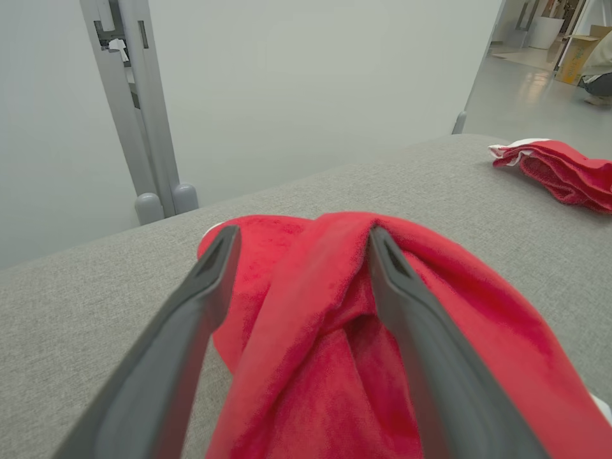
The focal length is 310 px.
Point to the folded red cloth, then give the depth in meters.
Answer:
(587, 179), 0.318 meters

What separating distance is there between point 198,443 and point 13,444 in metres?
0.088

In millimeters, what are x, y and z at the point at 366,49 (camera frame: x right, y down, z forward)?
(129, -379, 633)

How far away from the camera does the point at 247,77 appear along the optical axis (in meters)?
0.515

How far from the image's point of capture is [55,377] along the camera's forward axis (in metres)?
0.159

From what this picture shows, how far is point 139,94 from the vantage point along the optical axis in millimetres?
434

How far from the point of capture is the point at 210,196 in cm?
59.3

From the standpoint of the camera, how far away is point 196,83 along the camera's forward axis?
47.3cm

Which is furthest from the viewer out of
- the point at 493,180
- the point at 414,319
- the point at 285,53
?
the point at 285,53

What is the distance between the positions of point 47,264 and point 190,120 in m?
0.344

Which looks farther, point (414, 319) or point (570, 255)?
point (570, 255)

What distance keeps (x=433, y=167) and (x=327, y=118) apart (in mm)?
337

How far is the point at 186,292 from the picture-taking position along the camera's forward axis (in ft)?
0.249

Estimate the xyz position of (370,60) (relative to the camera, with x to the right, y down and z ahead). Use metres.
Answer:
(0.142, -0.366, 0.655)

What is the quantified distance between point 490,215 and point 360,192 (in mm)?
130

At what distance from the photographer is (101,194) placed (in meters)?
0.473

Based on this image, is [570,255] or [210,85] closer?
[570,255]

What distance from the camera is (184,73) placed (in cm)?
45.5
